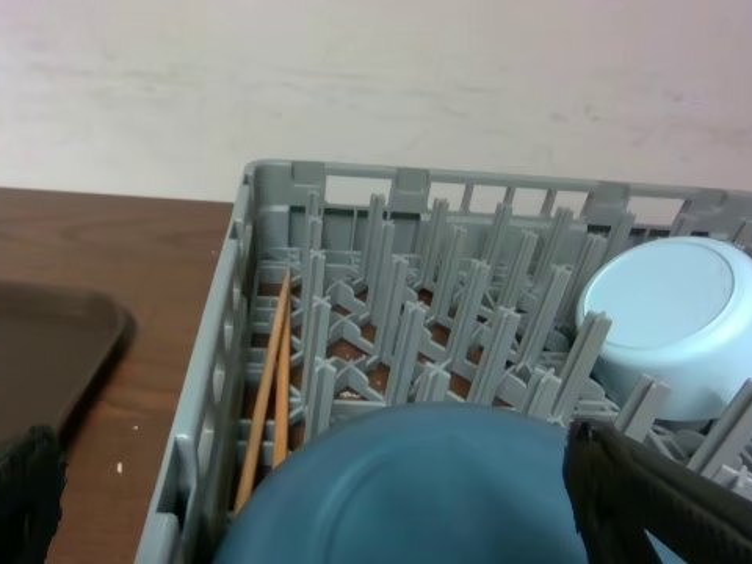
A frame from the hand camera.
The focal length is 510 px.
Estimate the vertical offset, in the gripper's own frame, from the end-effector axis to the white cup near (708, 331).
Down 6.8 centimeters.
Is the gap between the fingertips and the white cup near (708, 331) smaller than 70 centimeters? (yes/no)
Yes.
